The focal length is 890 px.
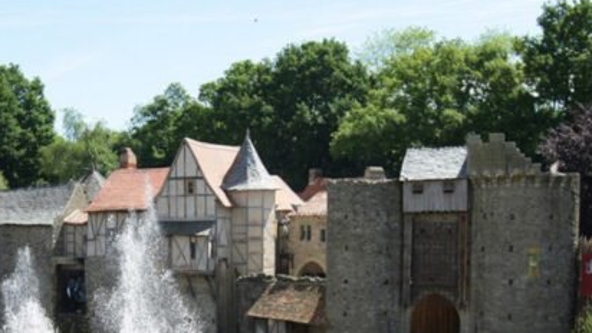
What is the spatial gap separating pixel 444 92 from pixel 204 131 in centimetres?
1571

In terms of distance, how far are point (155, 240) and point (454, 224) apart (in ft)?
37.2

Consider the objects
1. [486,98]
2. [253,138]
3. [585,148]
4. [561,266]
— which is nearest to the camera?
[561,266]

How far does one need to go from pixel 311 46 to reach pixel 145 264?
75.4ft

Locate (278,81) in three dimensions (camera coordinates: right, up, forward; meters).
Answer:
(-1.16, 4.96, 53.10)

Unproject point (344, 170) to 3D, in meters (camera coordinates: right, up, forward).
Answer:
(2.54, -0.24, 50.88)

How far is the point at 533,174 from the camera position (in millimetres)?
28037

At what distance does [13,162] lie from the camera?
181 ft

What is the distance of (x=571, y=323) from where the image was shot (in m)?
27.4

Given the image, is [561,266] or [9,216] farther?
[9,216]

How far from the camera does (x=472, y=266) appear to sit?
28.7m

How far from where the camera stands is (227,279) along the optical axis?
33277 mm

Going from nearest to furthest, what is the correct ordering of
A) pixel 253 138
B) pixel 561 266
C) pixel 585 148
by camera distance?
pixel 561 266 → pixel 585 148 → pixel 253 138

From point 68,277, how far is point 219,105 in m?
20.1

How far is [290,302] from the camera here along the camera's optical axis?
3097 centimetres

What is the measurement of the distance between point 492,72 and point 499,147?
551 inches

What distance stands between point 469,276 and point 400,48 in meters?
34.8

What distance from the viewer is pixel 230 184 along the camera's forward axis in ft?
113

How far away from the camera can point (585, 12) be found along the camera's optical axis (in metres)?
39.3

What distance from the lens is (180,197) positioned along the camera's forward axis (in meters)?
34.5

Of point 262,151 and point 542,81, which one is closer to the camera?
point 542,81

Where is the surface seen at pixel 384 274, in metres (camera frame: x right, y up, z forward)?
(2.79, -3.54, 29.68)

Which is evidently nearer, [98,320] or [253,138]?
[98,320]
